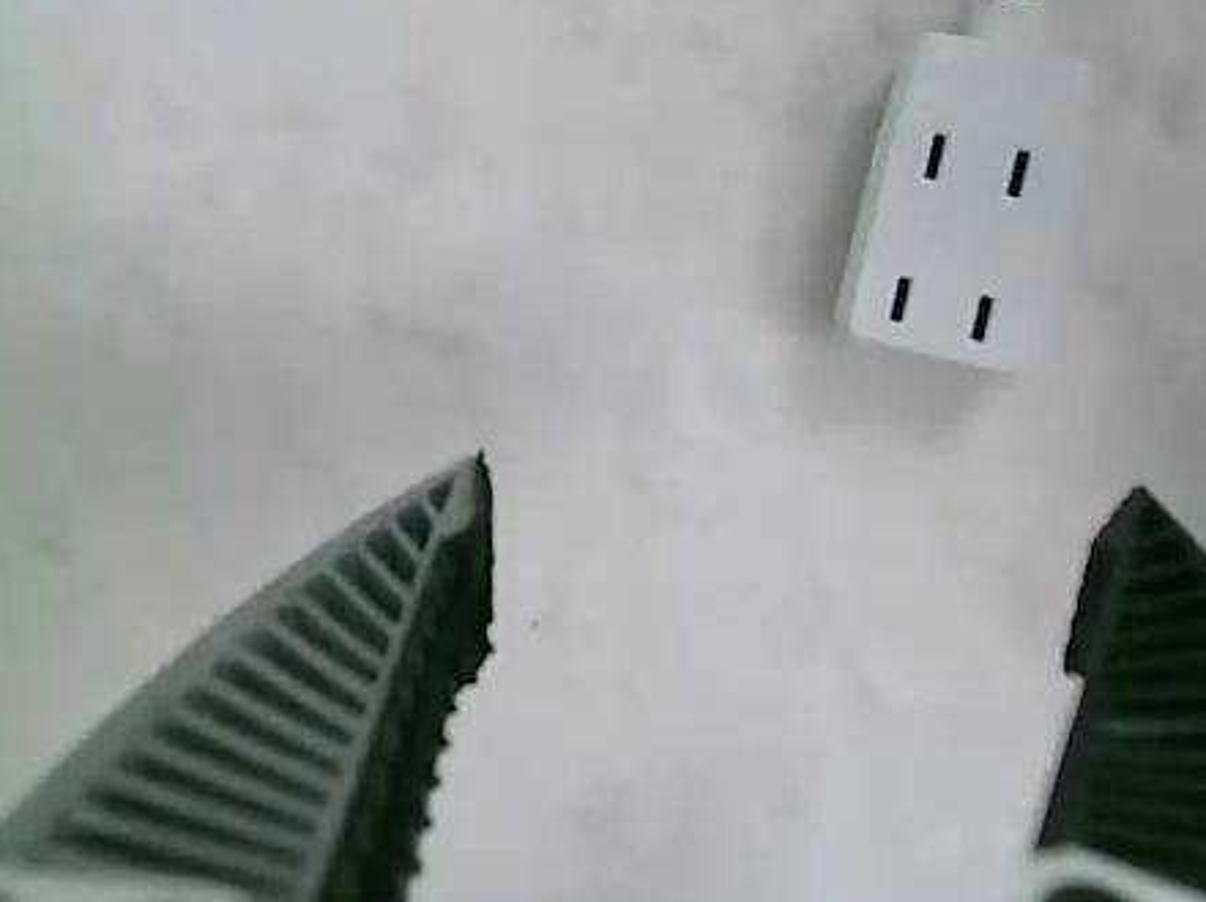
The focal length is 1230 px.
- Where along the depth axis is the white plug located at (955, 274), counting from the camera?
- 19.0 cm.
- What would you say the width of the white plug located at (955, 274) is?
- Close to 3.0 cm.
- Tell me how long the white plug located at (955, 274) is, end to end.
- Probably 5.6 cm.
